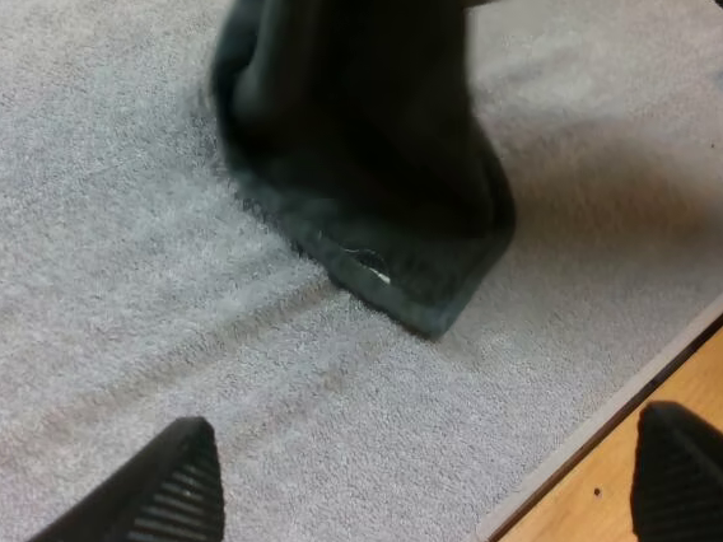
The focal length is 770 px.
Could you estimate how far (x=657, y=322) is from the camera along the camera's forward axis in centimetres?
42.8

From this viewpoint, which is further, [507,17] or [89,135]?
[507,17]

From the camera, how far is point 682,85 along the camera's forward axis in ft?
1.838

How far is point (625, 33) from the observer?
581 millimetres

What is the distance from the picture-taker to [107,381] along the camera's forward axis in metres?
0.339

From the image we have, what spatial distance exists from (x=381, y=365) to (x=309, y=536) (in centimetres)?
8.8

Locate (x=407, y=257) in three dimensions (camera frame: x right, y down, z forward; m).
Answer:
(0.025, -0.007, 0.410)

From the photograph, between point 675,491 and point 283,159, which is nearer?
point 675,491

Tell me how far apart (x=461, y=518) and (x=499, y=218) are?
178 mm

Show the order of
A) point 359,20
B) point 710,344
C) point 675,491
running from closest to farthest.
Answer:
point 675,491
point 359,20
point 710,344

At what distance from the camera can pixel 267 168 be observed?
0.418m

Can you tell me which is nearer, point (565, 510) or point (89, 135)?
point (565, 510)

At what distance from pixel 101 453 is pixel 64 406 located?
2.6 centimetres

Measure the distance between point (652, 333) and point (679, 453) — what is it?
1.172 ft

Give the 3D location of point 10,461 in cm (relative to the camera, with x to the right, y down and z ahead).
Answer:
(-13.7, 7.5, 31.2)

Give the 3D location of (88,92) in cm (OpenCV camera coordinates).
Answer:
(-14.6, -9.6, 42.7)

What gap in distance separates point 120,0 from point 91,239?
0.575ft

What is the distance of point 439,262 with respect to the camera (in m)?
0.415

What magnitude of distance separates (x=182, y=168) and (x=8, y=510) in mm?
187

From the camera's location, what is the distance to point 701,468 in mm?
83

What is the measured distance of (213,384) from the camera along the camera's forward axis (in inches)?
13.73

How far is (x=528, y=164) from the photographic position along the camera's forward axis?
0.475 m

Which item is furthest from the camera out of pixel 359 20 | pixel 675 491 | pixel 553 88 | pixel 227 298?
pixel 553 88
